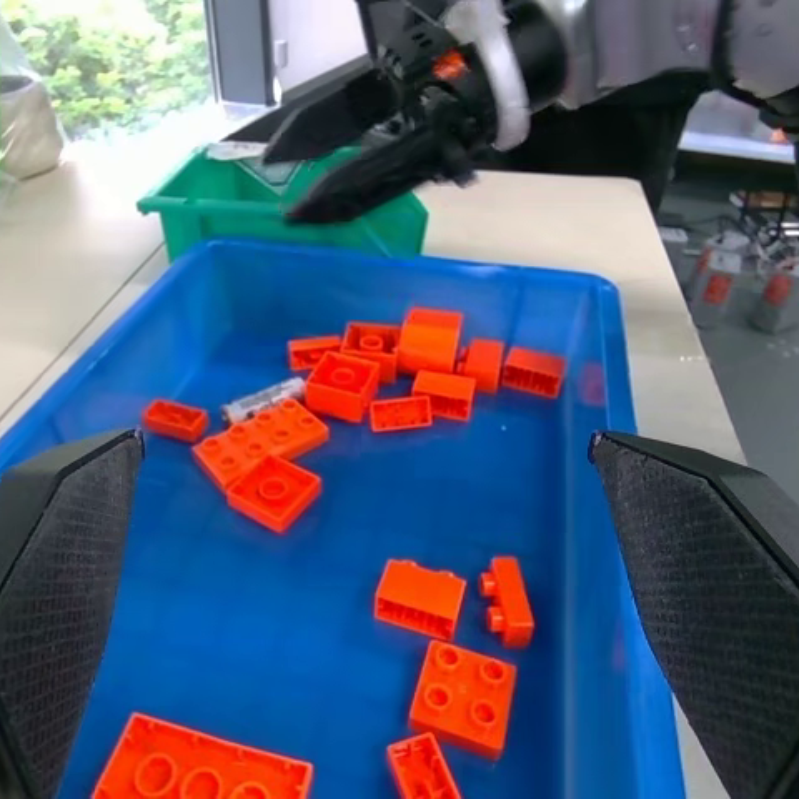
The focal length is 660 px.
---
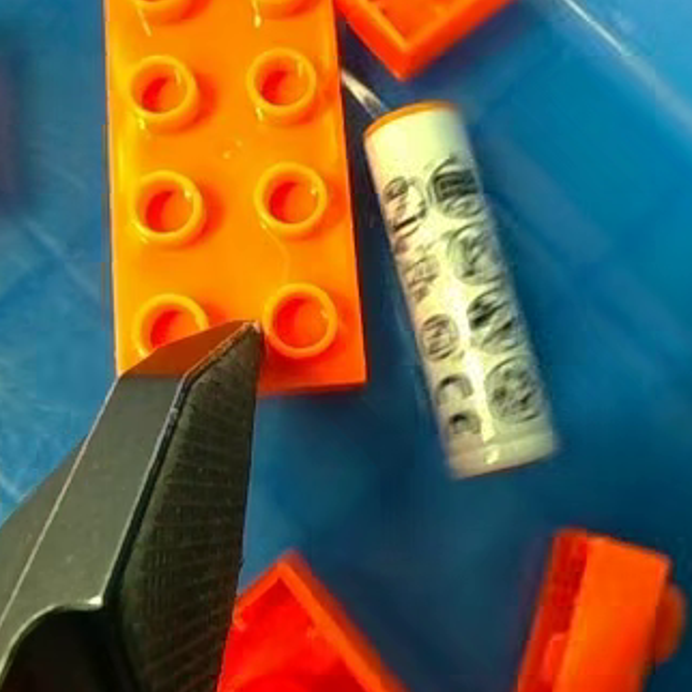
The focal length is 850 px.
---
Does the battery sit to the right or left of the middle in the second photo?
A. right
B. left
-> A. right
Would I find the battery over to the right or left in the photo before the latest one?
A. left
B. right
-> A. left
